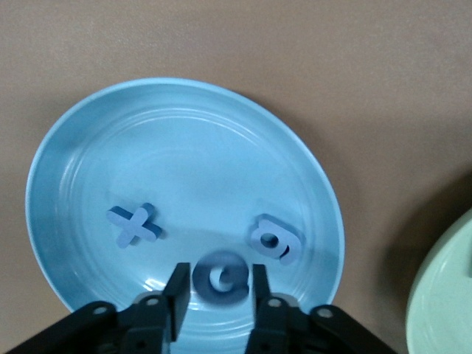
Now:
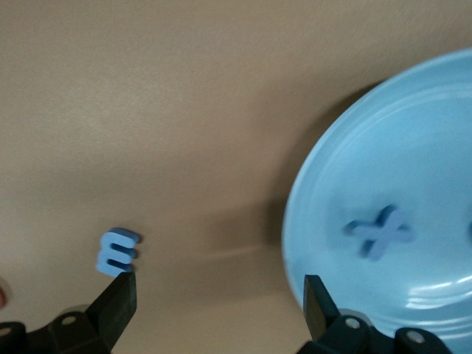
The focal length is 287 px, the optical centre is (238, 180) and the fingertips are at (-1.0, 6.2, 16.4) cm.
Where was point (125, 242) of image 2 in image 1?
out of view
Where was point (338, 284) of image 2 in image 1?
[100, 258]
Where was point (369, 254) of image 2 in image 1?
[118, 240]
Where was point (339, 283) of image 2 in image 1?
[101, 257]
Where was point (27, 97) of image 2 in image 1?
out of view
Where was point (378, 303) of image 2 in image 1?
[125, 282]
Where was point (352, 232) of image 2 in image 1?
[107, 215]
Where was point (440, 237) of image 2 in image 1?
[184, 246]
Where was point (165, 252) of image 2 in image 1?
out of view
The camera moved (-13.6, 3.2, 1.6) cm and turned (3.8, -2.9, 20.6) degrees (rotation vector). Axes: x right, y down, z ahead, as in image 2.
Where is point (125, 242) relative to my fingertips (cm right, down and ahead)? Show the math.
In image 1: out of view, so can't triangulate
Estimated depth ≈ 20.2 cm
Right of the camera = (x - centre x) · depth / focal length = (125 - 238) · 20.2 / 287 = -8.0 cm
Down from the camera = (y - centre y) · depth / focal length = (242 - 180) · 20.2 / 287 = 4.4 cm
Offset = (right, down, depth) - fingertips = (-8.0, 4.4, 20.2) - (-1.0, 6.2, 16.4) = (-7.0, -1.8, 3.8) cm
Is that point where the fingertips would close? no
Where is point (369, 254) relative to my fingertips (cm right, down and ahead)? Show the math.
In image 1: (118, 240)
Lens distortion: small
With the camera's turn undone = (118, 240) rotated by (-3.8, 2.9, -20.6) degrees = (164, 295)
Parallax in x = 164 - 369 = -205 px
Pixels from centre = 164 - 238 = -74 px
Depth = (focal length · move right - pixels from centre · move ahead) / parallax = (287 · (-13.6) - (-74) · 1.6) / (-205) = (-3903.2 - (-118.4)) / (-205) = -3784.8 / (-205) = 18.5 cm
Right of the camera = (x - centre x) · depth / focal length = (369 - 238) · 18.5 / 287 = 8.4 cm
Down from the camera = (y - centre y) · depth / focal length = (254 - 180) · 18.5 / 287 = 4.8 cm
Offset = (right, down, depth) - fingertips = (8.4, 4.8, 18.5) - (-1.0, 6.2, 16.4) = (9.4, -1.4, 2.1) cm
Is that point where the fingertips would close? no
